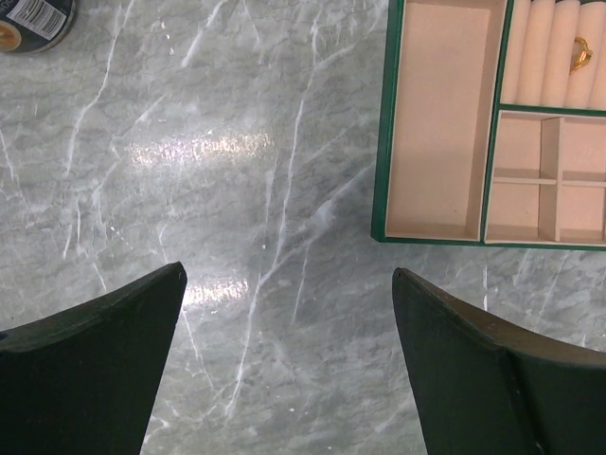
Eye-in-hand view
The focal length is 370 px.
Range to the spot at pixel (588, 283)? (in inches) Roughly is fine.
That's 11 in.
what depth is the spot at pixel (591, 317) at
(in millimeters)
About 276 mm.
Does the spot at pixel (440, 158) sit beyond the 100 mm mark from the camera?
yes
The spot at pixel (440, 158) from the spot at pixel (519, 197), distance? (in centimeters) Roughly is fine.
Around 6 cm, point to point.
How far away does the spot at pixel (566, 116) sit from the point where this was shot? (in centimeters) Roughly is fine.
Maybe 23 cm.
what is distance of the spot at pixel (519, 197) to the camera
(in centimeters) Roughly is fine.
Maybe 25 cm.
